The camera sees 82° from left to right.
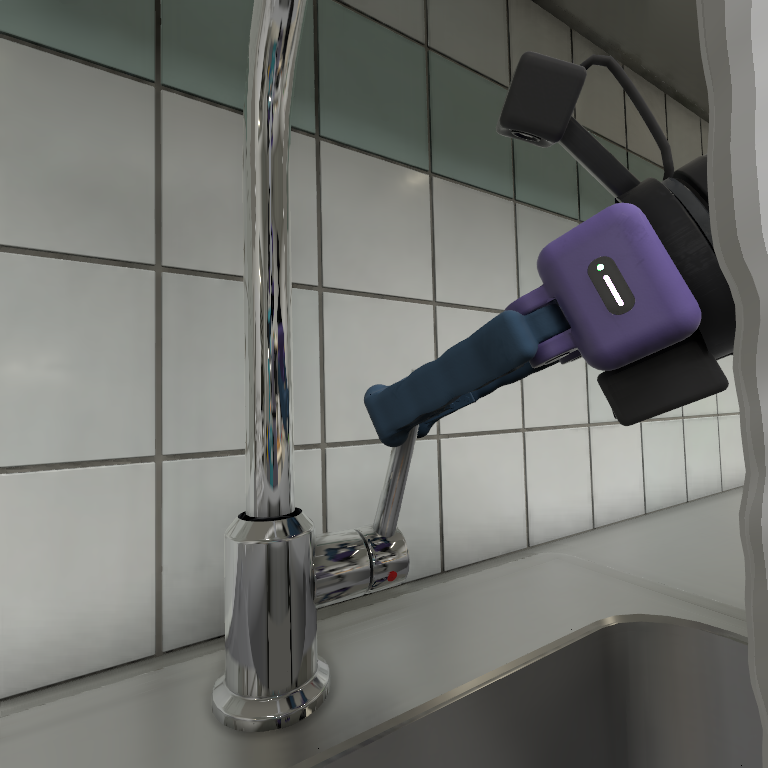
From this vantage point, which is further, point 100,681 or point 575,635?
point 575,635

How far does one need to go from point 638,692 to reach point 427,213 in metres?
0.356

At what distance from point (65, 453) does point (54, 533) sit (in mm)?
40

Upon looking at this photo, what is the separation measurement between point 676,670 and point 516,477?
6.64 inches

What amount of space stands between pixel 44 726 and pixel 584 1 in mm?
690

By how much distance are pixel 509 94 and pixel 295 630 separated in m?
0.231

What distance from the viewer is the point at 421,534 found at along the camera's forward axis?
1.104 ft

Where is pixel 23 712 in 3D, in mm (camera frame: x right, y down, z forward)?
(-159, 144, 193)

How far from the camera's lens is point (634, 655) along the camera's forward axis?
10.42 inches

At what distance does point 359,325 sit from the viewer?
1.041 ft

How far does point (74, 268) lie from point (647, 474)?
571mm

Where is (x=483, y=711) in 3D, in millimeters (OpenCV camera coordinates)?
(47, 156, 208)

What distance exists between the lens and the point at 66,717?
0.627ft

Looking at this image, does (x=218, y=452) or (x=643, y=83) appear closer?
(x=218, y=452)

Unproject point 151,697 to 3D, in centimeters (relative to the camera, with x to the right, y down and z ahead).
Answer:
(-10.8, 14.5, 20.3)

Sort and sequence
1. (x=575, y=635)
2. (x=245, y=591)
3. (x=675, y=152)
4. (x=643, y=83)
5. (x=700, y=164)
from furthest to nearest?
(x=675, y=152), (x=643, y=83), (x=575, y=635), (x=245, y=591), (x=700, y=164)

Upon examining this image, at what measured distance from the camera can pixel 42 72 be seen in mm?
226

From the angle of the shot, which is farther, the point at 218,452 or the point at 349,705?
the point at 218,452

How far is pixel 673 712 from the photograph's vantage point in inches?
10.16

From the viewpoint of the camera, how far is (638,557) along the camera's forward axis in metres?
0.372

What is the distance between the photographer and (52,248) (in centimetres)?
22.4

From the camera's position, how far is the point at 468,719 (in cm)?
20.3

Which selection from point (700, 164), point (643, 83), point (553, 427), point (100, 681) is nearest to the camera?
point (700, 164)
